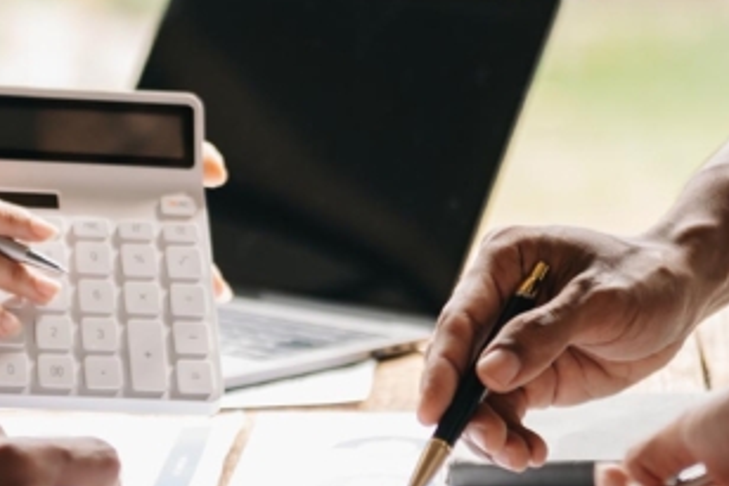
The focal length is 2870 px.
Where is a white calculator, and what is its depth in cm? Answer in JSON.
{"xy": [105, 250], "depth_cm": 132.7}
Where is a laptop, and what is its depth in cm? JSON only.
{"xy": [332, 152], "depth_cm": 158.1}
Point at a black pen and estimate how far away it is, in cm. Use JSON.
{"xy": [467, 394], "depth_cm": 119.8}
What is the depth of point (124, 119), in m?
1.365
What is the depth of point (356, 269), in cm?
154.8
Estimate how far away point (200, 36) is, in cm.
163.5
